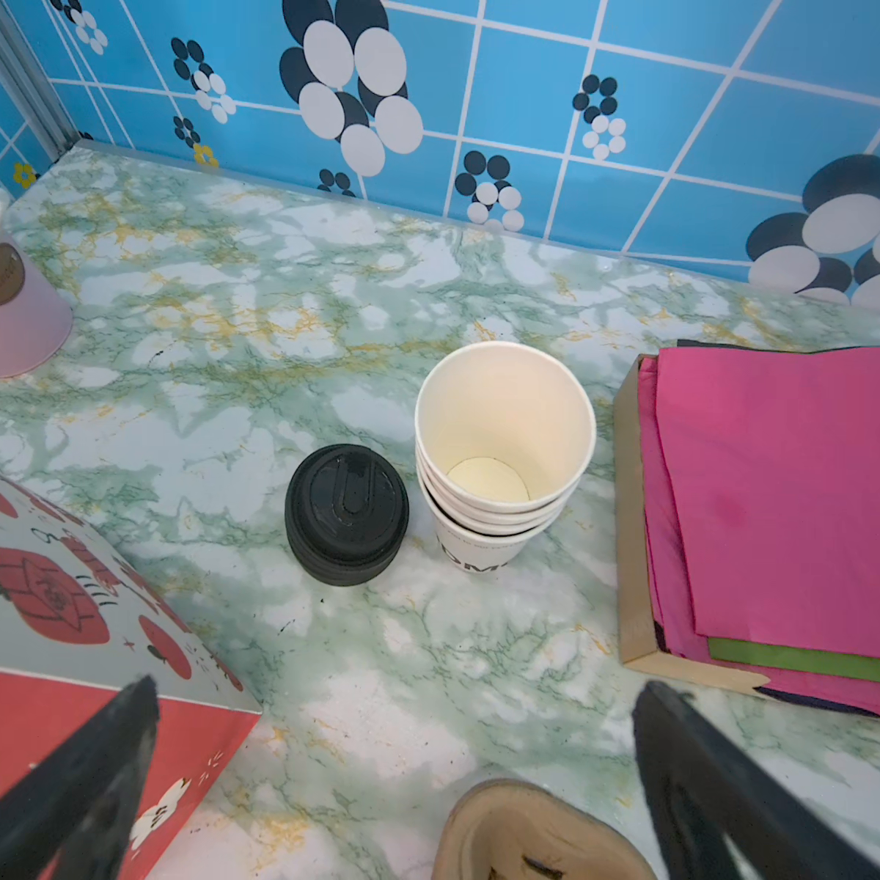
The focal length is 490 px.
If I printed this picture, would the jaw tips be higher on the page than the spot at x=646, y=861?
Yes.
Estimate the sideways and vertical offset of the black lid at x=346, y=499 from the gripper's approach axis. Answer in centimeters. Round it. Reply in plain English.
In the gripper frame, pointing the fingers straight at the black lid at x=346, y=499 calls for a shift of 3 cm to the left and 11 cm down.
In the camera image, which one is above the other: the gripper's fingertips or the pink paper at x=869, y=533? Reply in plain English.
The pink paper at x=869, y=533 appears above the gripper's fingertips in the camera image.
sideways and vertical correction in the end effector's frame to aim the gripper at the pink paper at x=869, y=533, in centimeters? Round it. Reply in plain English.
The in-plane displacement from the gripper axis to the pink paper at x=869, y=533 amounts to 30 cm to the right and 11 cm down.
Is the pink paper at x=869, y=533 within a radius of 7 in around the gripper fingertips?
No
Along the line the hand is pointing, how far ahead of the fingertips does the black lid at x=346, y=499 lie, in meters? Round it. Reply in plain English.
The axial distance from the jaws to the black lid at x=346, y=499 is 0.22 m.
